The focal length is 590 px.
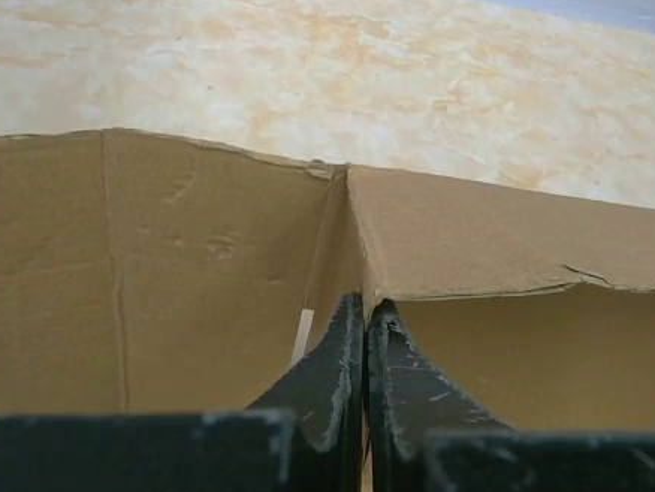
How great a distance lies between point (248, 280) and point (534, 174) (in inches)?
12.63

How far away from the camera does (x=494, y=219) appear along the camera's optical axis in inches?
6.24

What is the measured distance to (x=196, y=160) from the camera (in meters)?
0.166

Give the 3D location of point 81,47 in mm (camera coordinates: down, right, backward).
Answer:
(-143, -176, -428)

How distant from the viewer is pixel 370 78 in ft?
1.547

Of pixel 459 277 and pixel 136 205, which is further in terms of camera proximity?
pixel 136 205

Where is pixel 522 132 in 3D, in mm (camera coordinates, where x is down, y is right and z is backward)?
(-94, 161, -470)

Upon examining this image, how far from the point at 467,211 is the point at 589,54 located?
499 mm

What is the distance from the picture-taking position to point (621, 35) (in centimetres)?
60.1

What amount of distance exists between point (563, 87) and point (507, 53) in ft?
0.201

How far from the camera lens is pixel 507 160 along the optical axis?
446mm

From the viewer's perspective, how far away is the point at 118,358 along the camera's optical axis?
7.84 inches

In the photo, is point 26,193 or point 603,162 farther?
point 603,162

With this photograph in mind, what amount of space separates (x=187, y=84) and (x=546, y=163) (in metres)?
0.281

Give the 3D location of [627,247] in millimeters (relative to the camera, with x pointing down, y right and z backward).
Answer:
(0, 85, -159)

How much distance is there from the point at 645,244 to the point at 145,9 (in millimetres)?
426

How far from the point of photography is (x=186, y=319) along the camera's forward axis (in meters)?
0.196

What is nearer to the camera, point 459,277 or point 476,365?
point 459,277

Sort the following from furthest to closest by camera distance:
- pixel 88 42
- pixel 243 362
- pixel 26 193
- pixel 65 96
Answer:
pixel 88 42
pixel 65 96
pixel 243 362
pixel 26 193

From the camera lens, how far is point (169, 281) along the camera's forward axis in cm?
18.7

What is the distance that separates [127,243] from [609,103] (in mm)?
488

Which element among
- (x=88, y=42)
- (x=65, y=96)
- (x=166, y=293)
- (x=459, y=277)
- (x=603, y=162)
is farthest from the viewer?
(x=603, y=162)

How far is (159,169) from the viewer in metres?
0.167
